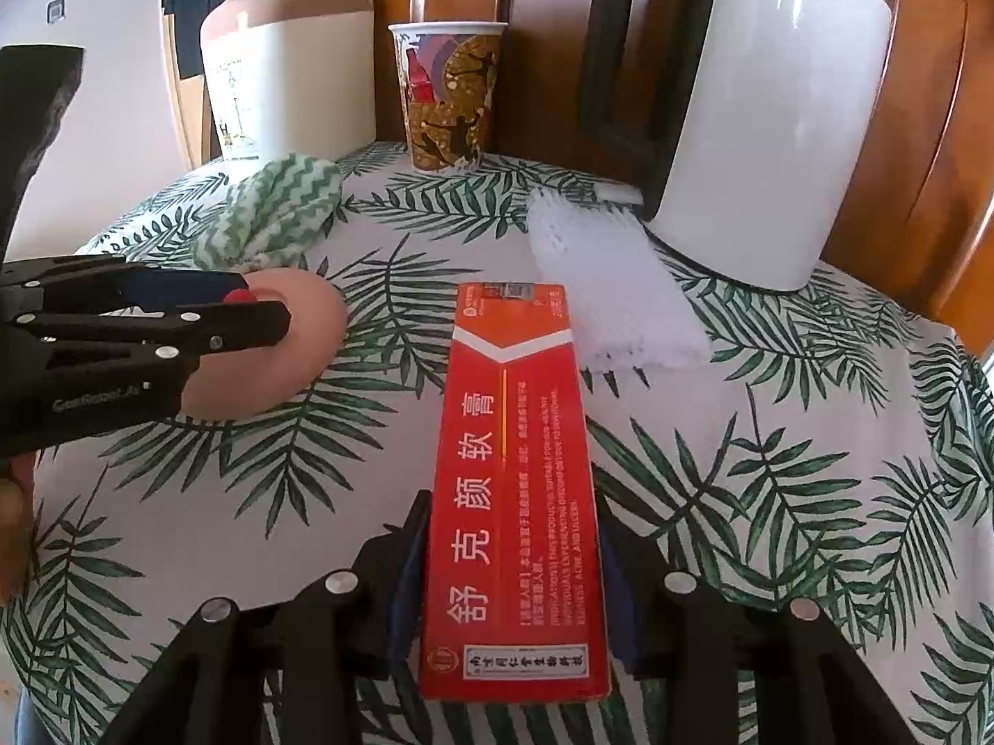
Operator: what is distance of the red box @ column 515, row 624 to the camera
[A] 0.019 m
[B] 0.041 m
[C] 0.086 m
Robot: [C]
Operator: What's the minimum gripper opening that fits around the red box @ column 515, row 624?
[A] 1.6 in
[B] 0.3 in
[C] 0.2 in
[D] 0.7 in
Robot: [A]
